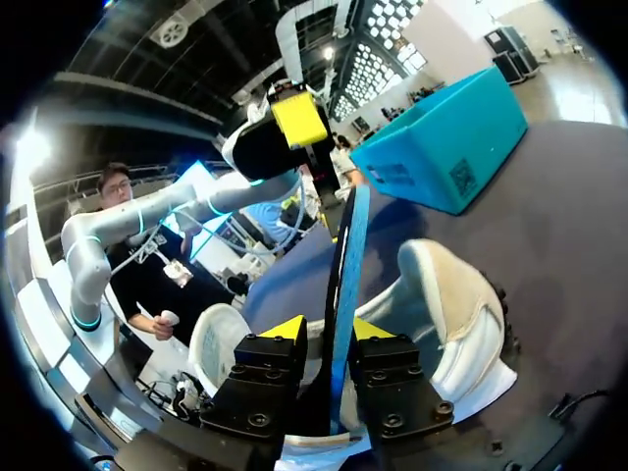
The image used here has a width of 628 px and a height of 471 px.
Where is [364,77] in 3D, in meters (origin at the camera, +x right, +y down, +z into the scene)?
(1.403, -6.313, 6.002)

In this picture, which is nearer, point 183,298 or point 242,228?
point 183,298

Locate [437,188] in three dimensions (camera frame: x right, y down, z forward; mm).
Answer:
(156, -75, 260)

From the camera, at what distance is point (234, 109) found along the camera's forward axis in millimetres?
5725

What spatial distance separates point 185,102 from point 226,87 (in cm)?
134.9

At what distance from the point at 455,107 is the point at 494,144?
0.10 m

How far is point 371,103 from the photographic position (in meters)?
6.51

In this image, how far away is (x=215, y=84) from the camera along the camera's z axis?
13.174ft

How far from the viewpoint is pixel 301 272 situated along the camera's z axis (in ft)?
1.86

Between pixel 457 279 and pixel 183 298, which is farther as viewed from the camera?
pixel 183 298

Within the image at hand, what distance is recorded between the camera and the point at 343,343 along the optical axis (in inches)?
3.12

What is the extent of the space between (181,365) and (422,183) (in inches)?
127.50

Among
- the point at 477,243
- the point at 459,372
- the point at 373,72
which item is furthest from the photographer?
the point at 373,72

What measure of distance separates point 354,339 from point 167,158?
754.9 centimetres

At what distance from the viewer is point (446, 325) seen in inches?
2.44

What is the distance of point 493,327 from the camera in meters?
0.06

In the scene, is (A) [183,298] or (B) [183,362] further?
(B) [183,362]

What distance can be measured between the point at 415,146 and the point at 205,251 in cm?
431.2

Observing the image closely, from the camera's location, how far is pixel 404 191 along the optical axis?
0.39 meters

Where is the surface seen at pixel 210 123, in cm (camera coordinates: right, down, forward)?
(-405.1, -407.6, 542.3)

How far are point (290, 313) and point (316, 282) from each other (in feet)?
0.29

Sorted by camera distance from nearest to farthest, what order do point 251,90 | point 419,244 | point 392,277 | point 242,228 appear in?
point 419,244 → point 392,277 → point 242,228 → point 251,90

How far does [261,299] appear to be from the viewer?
656 mm
